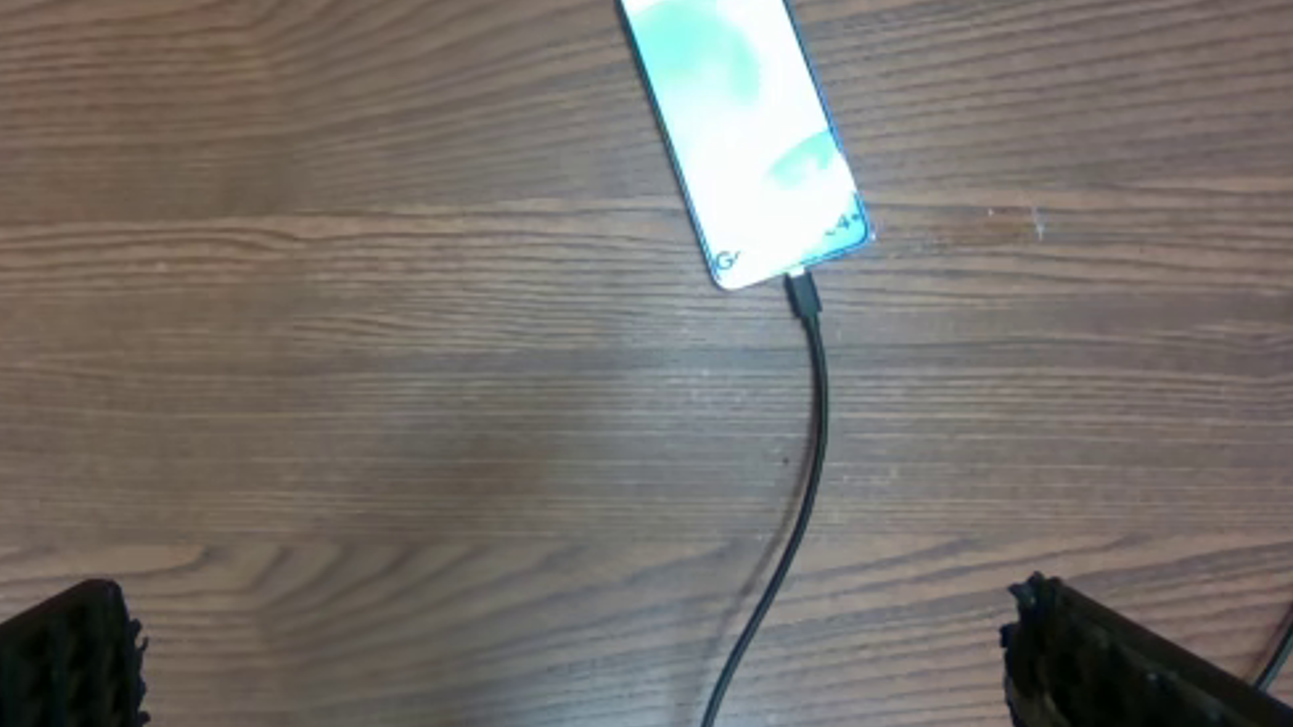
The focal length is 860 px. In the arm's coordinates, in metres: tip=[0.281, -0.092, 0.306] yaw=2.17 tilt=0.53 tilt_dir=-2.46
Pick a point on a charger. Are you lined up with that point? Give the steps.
Charger: pixel (821, 424)
Spot straight below the gripper: (576, 452)
Gap right in the image ≈ 0.112 m
Gap up in the image ≈ 0.015 m
Image right, in the arm's axes = (cos(yaw), sin(yaw)) = (cos(2.17), sin(2.17)) = (-0.564, 0.826)
Image up, in the arm's axes = (-sin(yaw), cos(yaw)) = (-0.826, -0.564)
Move = gap right · image right + gap up · image up = 0.112 · (-0.564, 0.826) + 0.015 · (-0.826, -0.564) = (-0.076, 0.084) m
Goal = tip + move = (0.281, -0.092) + (-0.076, 0.084) = (0.205, -0.008) m
Length of the move = √((-0.076)² + 0.084²) = 0.113 m
Lined up (within 0.02 m)? 0.113 ≥ 0.02, so no
